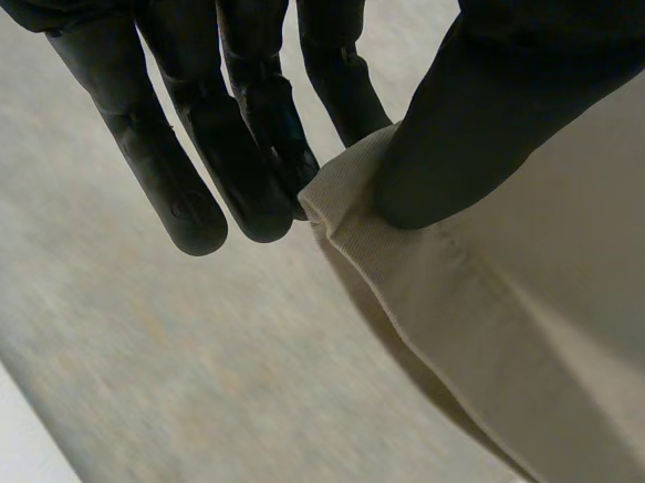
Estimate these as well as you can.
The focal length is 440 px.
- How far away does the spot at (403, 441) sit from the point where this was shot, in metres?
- 0.722 metres from the camera.
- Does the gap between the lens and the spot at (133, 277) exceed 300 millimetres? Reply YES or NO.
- YES.
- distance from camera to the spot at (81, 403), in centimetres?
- The spot at (81, 403) sits about 69.1 centimetres away.
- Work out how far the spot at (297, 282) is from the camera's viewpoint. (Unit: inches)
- The camera is 30.3 inches from the spot at (297, 282).
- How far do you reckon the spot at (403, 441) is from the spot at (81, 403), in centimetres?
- I get 53.4 centimetres.
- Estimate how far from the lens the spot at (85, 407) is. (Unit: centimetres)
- It's 69.1 centimetres away.
